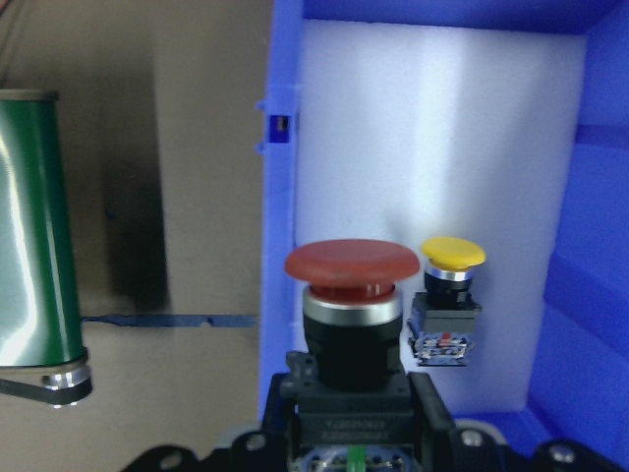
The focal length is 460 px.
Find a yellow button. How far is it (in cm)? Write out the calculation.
Pixel: (455, 255)
Endpoints: (425, 254), (485, 254)
Apparent span = 485 - 425 = 60 px
Real span ≈ 3.6 cm
Distance = focal length × real span / apparent span = 460 × 3.6 / 60 = 27.6 cm
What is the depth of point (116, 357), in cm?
34.7
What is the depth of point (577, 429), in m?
0.279
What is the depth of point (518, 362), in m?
0.328
